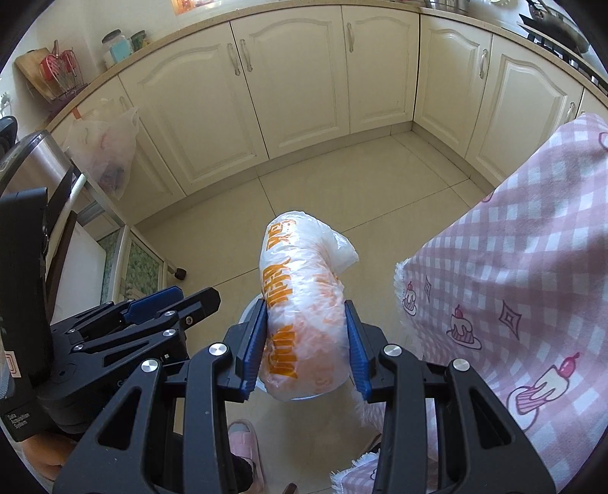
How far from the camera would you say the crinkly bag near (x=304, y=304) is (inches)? 4.0 inches.
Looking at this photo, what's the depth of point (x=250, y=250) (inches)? 34.5 inches.
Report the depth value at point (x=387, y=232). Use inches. 32.9 inches.
